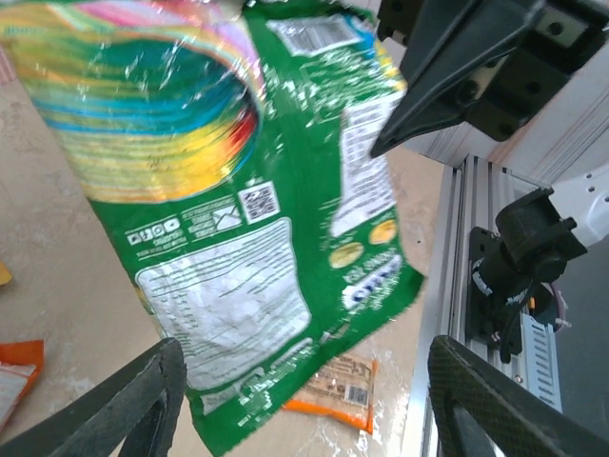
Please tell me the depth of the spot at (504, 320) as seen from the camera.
47.1 centimetres

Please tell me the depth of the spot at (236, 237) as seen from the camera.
12.9 centimetres

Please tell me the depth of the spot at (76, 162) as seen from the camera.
10.4 centimetres

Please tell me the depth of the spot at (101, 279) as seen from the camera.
40.4 centimetres

